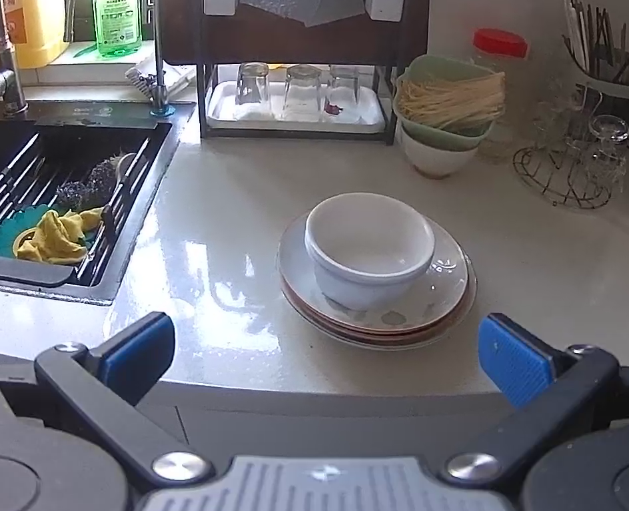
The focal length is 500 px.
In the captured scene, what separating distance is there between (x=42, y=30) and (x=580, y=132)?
3.102 ft

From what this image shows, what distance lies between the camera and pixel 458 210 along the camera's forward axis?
0.634m

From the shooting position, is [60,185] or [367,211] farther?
[60,185]

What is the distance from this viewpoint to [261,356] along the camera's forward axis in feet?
1.474

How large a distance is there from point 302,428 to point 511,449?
1.312ft

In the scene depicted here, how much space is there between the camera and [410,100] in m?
0.635

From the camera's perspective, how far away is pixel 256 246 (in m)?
0.558

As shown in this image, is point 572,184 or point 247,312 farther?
point 572,184

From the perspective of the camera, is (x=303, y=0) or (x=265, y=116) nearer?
(x=303, y=0)

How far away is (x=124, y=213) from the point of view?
640 mm

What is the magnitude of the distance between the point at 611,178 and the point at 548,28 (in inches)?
12.65

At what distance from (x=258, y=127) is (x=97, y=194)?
26.0cm

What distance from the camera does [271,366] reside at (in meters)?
0.442

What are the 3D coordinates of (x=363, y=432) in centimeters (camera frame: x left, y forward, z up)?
(-4.4, 44.5, -16.6)

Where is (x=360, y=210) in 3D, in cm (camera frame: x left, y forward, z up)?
(-4.6, 50.1, 4.5)

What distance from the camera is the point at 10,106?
73.9cm

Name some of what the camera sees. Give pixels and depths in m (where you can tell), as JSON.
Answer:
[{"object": "white bowl", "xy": [369, 248], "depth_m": 0.503}, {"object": "wire stand", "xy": [576, 158]}]

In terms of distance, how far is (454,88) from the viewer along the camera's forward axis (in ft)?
2.022
